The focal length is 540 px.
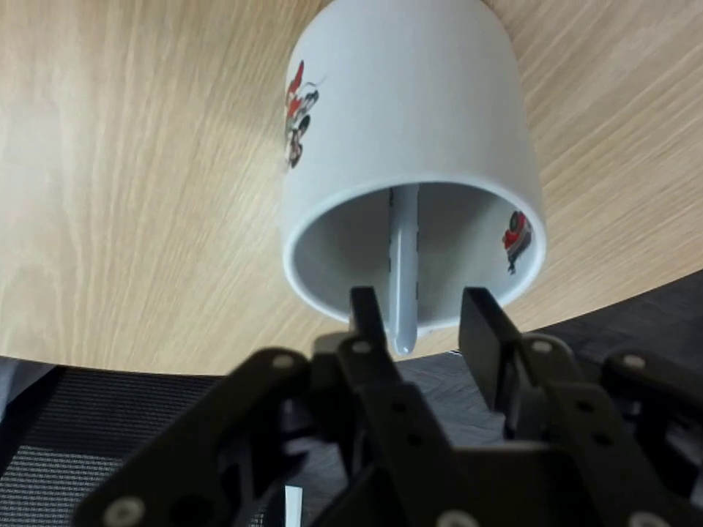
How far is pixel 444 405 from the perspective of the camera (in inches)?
99.35

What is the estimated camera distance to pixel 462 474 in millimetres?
79

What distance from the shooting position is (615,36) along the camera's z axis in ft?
0.748

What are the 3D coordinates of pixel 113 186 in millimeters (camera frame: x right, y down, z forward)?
(-129, -42, 285)

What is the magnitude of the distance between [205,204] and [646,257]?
0.275 metres

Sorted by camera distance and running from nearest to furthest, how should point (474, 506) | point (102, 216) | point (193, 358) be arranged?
point (474, 506), point (102, 216), point (193, 358)

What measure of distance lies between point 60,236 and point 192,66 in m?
0.156

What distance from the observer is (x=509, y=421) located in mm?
135

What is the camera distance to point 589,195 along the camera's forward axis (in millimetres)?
305

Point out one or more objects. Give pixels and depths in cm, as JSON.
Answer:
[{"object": "mug", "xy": [411, 110], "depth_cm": 16.5}, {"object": "pen", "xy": [403, 270], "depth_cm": 20.2}]

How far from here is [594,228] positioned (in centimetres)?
32.8

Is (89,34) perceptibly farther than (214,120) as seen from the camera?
No

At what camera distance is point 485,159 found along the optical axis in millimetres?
160

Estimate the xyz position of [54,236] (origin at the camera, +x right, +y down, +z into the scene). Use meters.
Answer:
(-0.181, -0.017, 0.317)

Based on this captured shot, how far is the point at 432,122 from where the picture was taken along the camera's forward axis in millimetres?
163

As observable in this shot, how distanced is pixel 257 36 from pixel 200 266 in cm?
17.0

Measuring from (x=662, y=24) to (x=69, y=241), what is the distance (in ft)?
1.066

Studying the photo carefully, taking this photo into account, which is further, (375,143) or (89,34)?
(89,34)
